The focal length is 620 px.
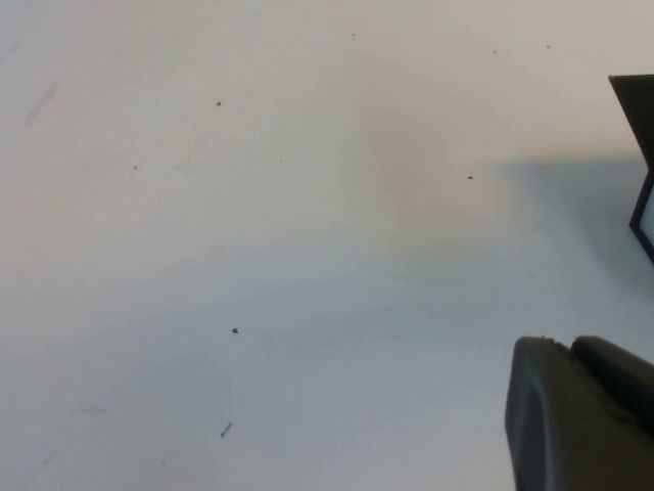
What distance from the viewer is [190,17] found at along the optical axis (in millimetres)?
489

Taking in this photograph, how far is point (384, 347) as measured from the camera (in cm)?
25.8

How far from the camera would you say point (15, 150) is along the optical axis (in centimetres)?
35.9

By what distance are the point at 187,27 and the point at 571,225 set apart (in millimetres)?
326

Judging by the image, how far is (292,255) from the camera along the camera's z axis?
0.977 ft

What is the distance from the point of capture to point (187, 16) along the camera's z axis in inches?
19.34

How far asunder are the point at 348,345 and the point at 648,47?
1.029ft

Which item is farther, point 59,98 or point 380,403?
point 59,98

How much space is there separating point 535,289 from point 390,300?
0.064 m

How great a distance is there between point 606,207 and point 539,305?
0.081 metres

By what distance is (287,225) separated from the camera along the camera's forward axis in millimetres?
316

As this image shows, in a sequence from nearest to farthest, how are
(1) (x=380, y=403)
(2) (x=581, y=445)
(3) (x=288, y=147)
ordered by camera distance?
1. (2) (x=581, y=445)
2. (1) (x=380, y=403)
3. (3) (x=288, y=147)

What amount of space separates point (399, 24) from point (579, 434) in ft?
1.423

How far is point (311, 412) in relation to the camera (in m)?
0.237

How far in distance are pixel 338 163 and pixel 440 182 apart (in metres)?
0.059

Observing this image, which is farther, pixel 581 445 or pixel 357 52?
pixel 357 52

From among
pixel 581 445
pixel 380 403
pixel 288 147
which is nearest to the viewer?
pixel 581 445

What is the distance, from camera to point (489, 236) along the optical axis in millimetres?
302

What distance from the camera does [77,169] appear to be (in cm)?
34.7

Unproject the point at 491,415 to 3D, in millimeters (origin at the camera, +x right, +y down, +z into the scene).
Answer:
(63, 60, 232)

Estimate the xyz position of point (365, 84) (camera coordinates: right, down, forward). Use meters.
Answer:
(0.028, -0.112, 0.408)

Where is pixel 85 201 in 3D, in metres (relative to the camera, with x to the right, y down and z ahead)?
(-0.126, -0.028, 0.328)

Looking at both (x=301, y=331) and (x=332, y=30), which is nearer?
(x=301, y=331)
